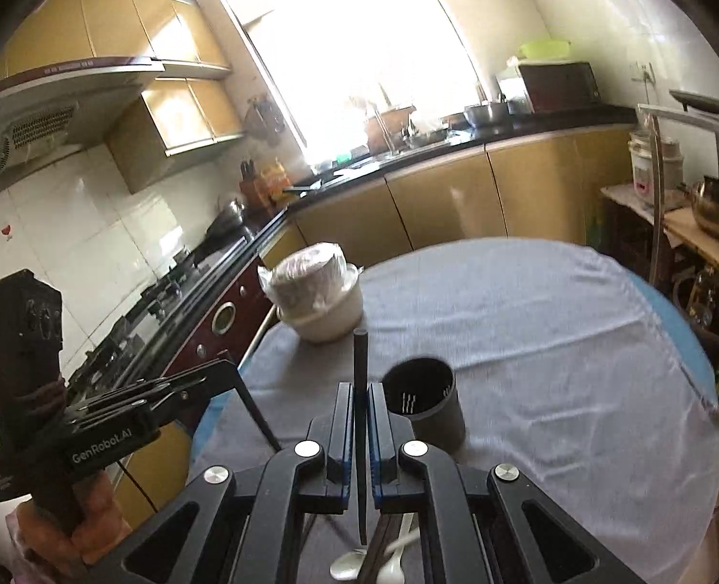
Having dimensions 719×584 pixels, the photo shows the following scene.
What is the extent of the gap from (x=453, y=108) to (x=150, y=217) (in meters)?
1.701

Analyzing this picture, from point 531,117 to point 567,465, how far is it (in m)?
1.400

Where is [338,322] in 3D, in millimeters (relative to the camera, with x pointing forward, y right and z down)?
(547, -39, 56)

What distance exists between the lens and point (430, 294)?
1.876 ft

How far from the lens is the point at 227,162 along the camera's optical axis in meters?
1.625

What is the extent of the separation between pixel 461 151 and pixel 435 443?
106.9cm

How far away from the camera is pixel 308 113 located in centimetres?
152.3

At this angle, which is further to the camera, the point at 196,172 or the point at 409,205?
the point at 196,172

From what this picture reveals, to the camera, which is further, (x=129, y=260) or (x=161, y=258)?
(x=161, y=258)

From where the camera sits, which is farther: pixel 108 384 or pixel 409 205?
pixel 409 205

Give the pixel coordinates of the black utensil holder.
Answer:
[424, 412]

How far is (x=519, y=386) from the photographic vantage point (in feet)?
1.063

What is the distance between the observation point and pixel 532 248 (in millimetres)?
553

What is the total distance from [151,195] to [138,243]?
281 mm

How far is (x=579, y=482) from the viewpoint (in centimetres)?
18.9

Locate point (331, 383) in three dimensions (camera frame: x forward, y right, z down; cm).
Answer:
(47.7, -4.7, 15.3)

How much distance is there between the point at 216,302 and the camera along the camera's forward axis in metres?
0.699

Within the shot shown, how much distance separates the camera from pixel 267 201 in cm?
165.2
